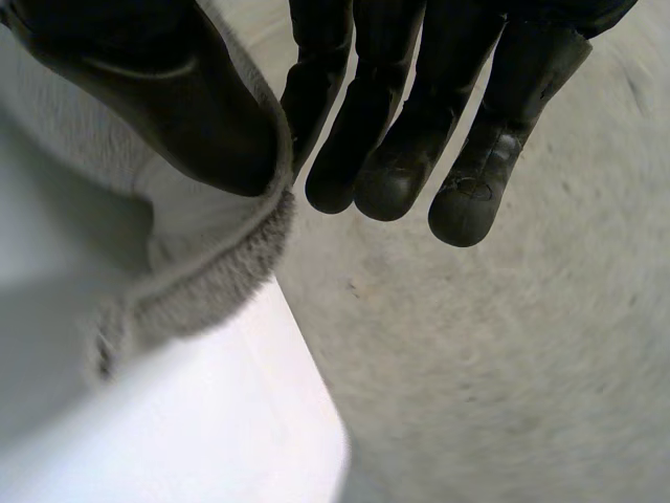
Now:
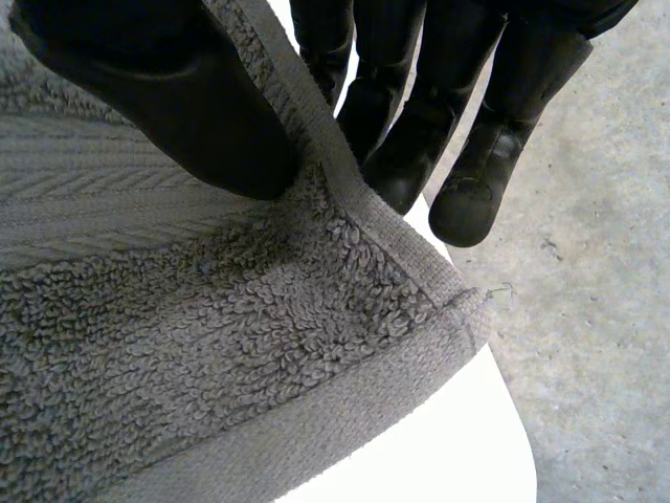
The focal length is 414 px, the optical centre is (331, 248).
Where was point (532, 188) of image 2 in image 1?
[337, 247]
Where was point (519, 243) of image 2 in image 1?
[331, 286]
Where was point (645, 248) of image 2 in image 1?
[405, 289]
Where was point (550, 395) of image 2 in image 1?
[357, 393]
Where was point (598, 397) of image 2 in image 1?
[386, 391]
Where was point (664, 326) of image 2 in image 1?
[419, 339]
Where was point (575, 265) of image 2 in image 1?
[366, 301]
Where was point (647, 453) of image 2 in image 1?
[415, 424]
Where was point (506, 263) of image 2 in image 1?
[323, 300]
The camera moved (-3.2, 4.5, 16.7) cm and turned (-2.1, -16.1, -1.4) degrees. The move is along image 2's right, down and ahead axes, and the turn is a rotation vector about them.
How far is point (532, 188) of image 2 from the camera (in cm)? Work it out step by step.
In image 1: (337, 247)
Lens distortion: small
Without the rotation = (337, 247) rotated by (2.1, 16.1, 1.4) degrees = (457, 233)
Shift in x = 457 - 532 = -75 px
Pixels from centre = 457 - 331 = 126 px
Depth = (focal length · move right - pixels from centre · move ahead) / shift = (414 · (-3.2) - 126 · 16.7) / (-75) = (-1324.8 - 2104.2) / (-75) = -3429 / (-75) = 45.7 cm
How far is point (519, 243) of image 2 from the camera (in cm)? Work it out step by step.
In image 1: (331, 286)
Lens distortion: small
Without the rotation = (331, 286) rotated by (2.1, 16.1, 1.4) degrees = (450, 273)
Shift in x = 450 - 519 = -69 px
Pixels from centre = 450 - 331 = 119 px
Depth = (focal length · move right - pixels from centre · move ahead) / shift = (414 · (-3.2) - 119 · 16.7) / (-69) = (-1324.8 - 1987.3) / (-69) = -3312.1 / (-69) = 48.0 cm
